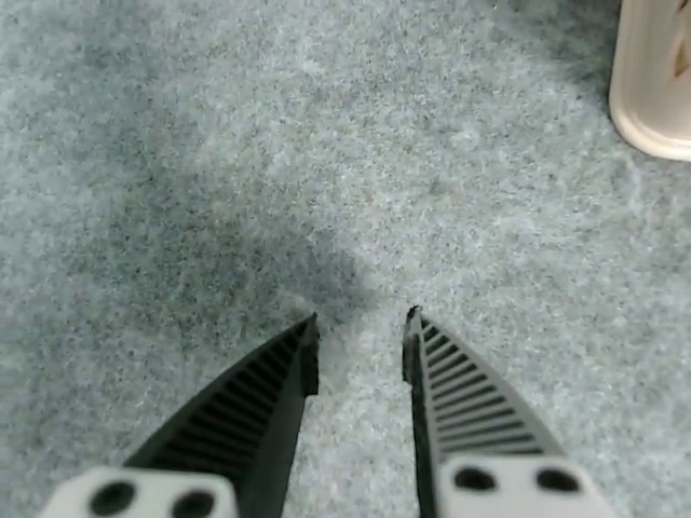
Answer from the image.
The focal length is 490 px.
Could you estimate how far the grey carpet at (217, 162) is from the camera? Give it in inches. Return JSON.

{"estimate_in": 6.5}

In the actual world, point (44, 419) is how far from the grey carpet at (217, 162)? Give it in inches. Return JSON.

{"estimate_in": 4.2}

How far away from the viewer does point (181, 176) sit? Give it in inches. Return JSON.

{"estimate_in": 6.6}

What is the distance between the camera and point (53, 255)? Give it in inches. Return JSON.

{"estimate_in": 6.8}

